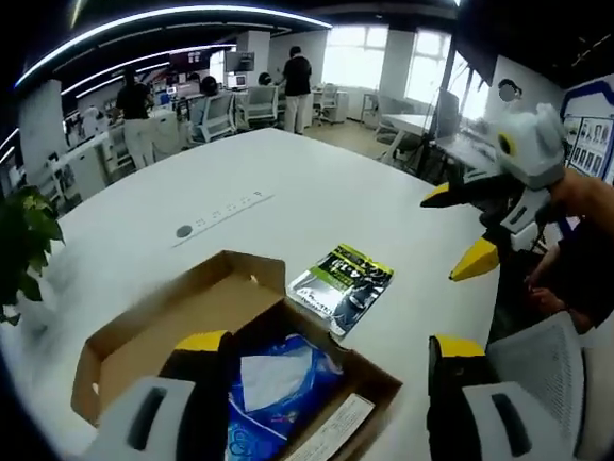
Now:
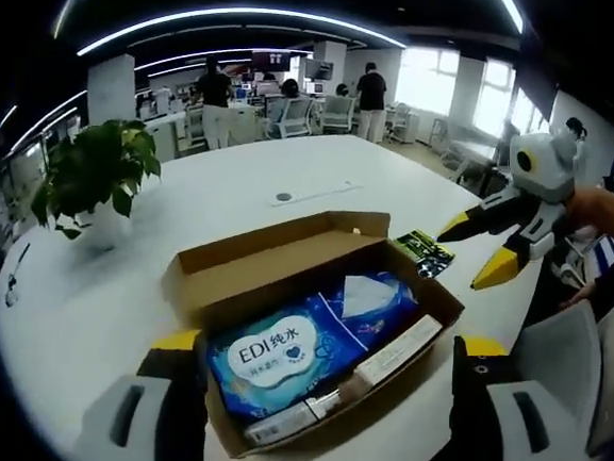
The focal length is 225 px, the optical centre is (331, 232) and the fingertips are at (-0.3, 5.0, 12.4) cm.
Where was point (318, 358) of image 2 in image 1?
[235, 455]
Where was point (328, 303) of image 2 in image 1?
[228, 393]
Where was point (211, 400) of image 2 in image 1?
out of view
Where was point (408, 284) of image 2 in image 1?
[323, 350]
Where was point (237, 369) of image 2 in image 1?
out of view
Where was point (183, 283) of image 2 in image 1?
[97, 374]
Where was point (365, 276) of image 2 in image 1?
[265, 354]
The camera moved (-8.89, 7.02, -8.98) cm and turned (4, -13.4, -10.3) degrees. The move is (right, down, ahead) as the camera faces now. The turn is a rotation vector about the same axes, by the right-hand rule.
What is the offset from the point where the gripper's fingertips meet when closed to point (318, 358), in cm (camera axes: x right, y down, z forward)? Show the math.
In image 1: (235, 455)
Lens distortion: too large to triangulate
Depth ≈ 21.7 cm
Right of the camera ≈ -1.4 cm
Down from the camera ≈ 13.7 cm
Offset = (right, down, depth) - fingertips = (-1.4, 13.7, 21.7) - (-0.3, 5.0, 12.4) = (-1.1, 8.7, 9.3) cm
Between the fingers? no
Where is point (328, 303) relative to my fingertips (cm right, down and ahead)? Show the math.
In image 1: (228, 393)
Lens distortion: too large to triangulate
Depth ≈ 26.8 cm
Right of the camera ≈ -0.5 cm
Down from the camera ≈ 8.8 cm
Offset = (right, down, depth) - fingertips = (-0.5, 8.8, 26.8) - (-0.3, 5.0, 12.4) = (-0.2, 3.8, 14.4) cm
Between the fingers? no
